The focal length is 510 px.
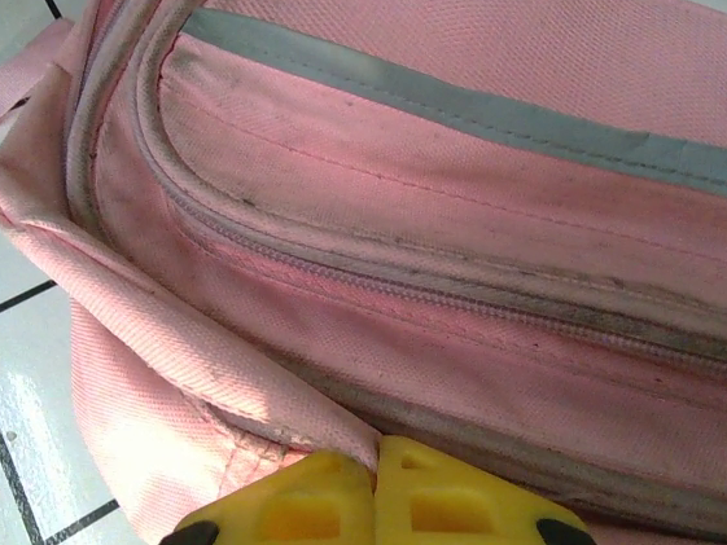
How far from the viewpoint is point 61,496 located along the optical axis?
0.198 m

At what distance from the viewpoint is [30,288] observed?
22.6 centimetres

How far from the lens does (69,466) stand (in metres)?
0.202

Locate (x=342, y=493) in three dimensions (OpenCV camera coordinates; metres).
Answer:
(-0.003, 0.031, 0.070)

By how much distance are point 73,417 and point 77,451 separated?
0.014 m

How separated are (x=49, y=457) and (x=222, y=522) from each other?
18.2 centimetres

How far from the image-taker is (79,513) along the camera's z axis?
197mm

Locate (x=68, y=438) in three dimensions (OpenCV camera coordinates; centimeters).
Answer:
(-12.1, 6.8, 20.6)

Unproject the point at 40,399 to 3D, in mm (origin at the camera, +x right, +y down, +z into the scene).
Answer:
(-134, 53, 210)

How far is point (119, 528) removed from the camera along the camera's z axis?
19.6 cm

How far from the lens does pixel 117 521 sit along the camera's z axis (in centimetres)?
19.7

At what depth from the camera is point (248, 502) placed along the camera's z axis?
0.069 metres

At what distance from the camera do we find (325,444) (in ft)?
0.280

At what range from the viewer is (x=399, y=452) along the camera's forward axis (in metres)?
0.083
